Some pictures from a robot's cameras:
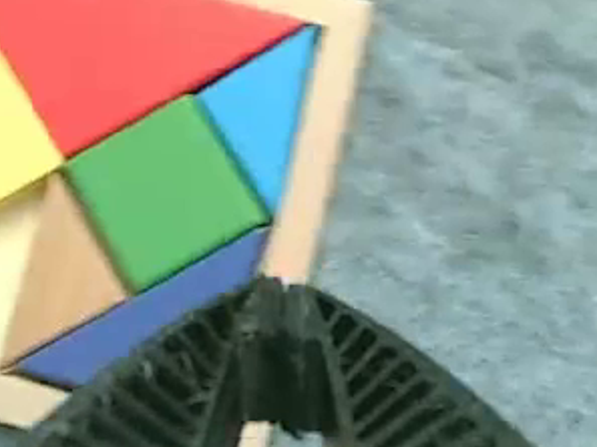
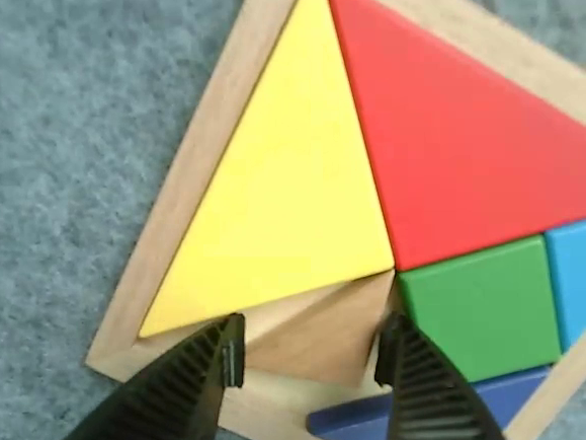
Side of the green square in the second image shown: right.
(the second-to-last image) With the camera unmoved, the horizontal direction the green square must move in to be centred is right.
